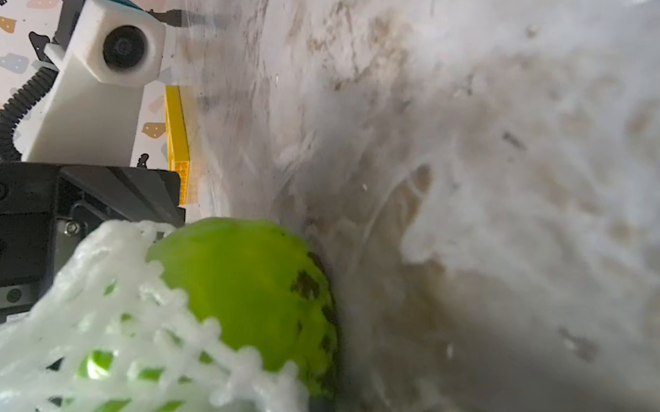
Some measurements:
Hey, which is nearer the camera, the spot at pixel column 159, row 179 or the fruit at column 257, row 288?
Out of the spot at pixel column 159, row 179 and the fruit at column 257, row 288, closest to the camera is the fruit at column 257, row 288.
Depth reading at the spot at pixel column 411, row 108, in centimeters? A rough figure will do.
The photo places the spot at pixel column 411, row 108 at a depth of 9 centimetres.
camera to the spot at pixel column 45, row 154 distance pls
I need it in centimeters. A rough figure will do.
The depth of the spot at pixel column 45, row 154 is 19 centimetres.
Now determine: the spot at pixel column 502, row 230 or the spot at pixel column 321, row 284, which is farther from the camera?
Comparing the spot at pixel column 502, row 230 with the spot at pixel column 321, row 284, the object at greater depth is the spot at pixel column 321, row 284.
Is the separation between the spot at pixel column 372, row 327 and the camera under 5.7 centimetres? Yes or no?
no
How far back from the lens is the spot at pixel column 438, row 29, in centimeters? A rough figure will do.
Measured from the camera, the spot at pixel column 438, row 29 is 8 centimetres away.
